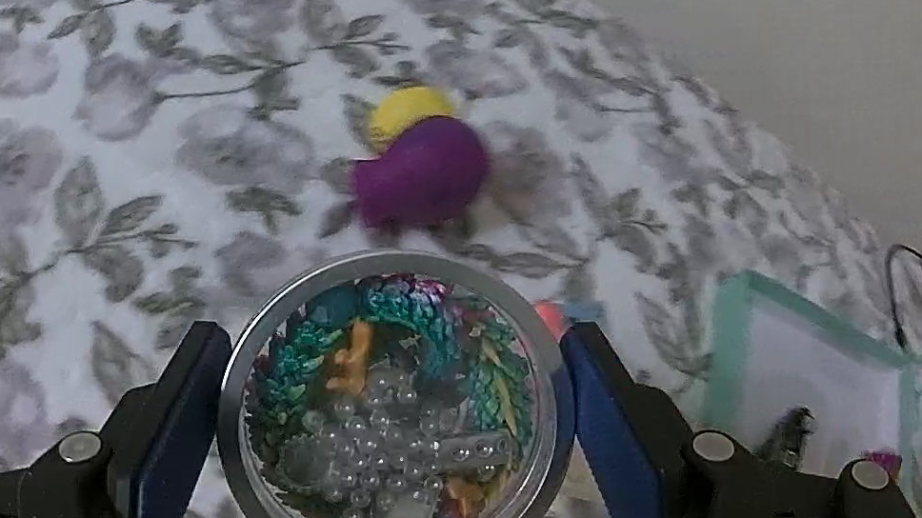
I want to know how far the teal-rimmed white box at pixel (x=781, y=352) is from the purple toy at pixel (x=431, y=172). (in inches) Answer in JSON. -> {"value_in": 11.2}
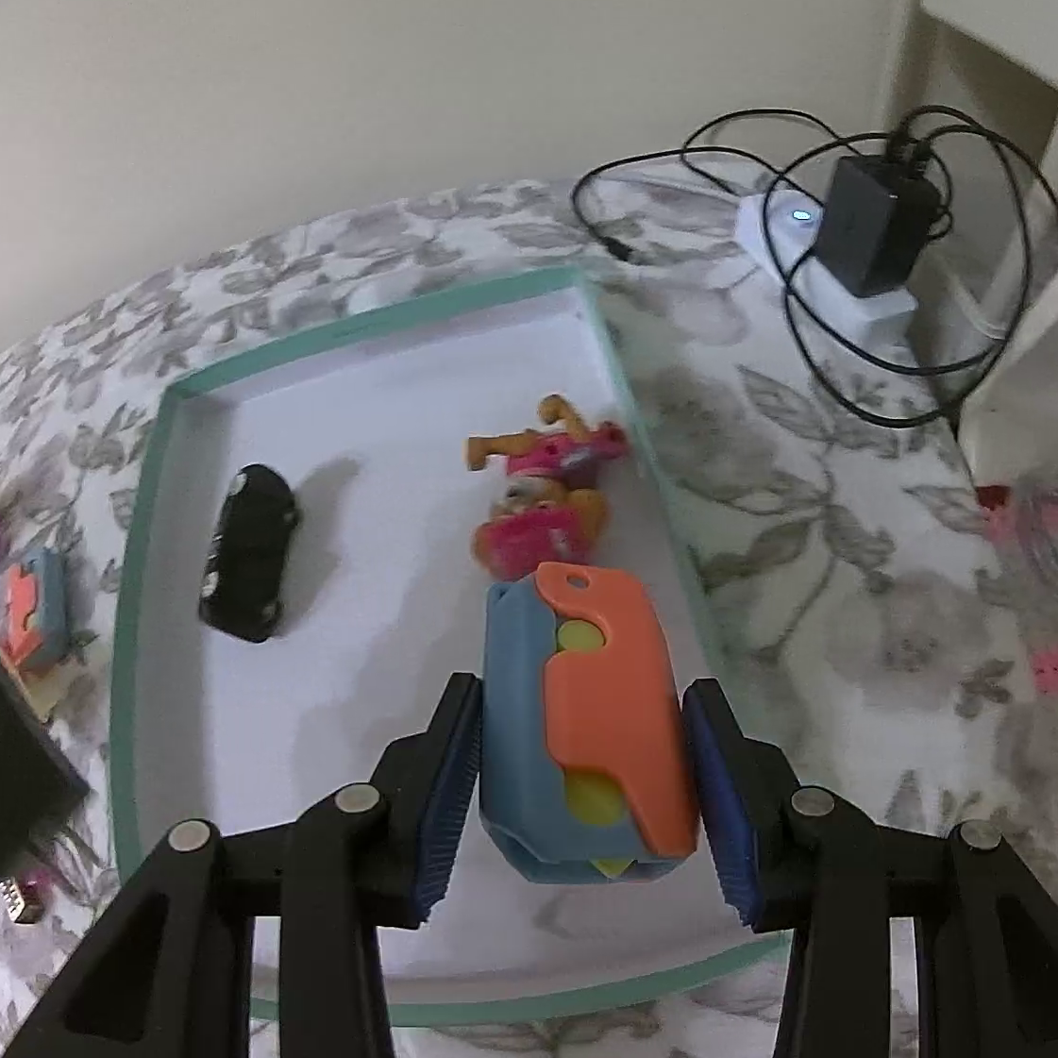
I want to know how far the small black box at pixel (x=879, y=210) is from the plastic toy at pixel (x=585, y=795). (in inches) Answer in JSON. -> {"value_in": 10.0}
